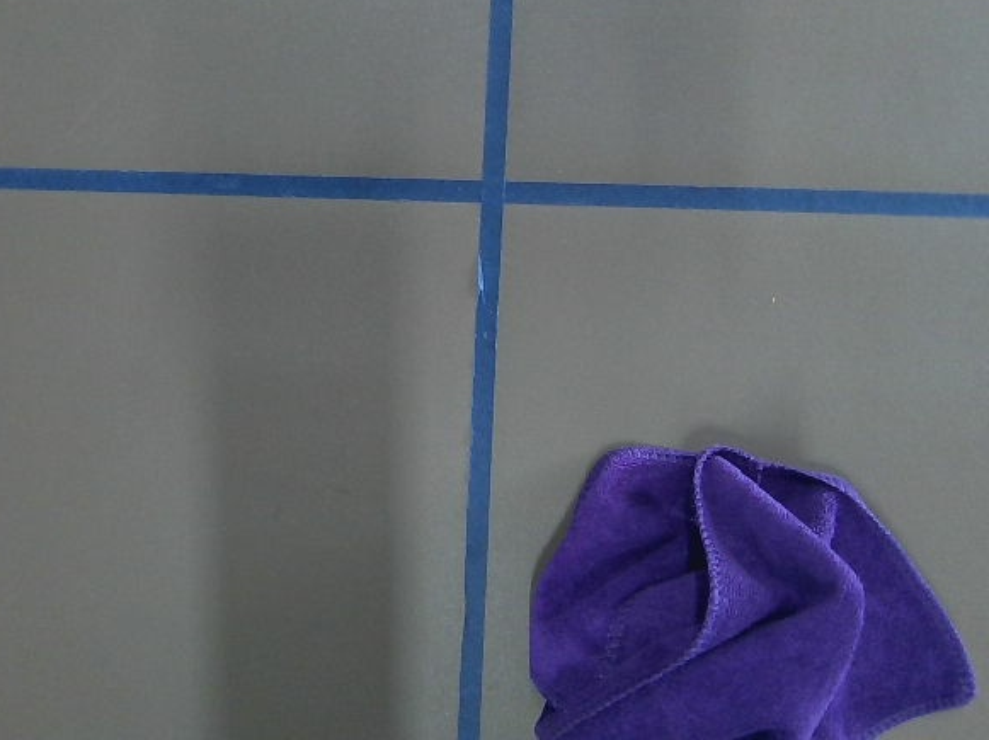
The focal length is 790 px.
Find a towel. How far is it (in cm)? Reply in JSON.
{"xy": [726, 596], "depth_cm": 30.3}
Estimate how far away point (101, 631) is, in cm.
37.6
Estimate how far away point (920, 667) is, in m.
0.339
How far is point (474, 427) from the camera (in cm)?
35.9
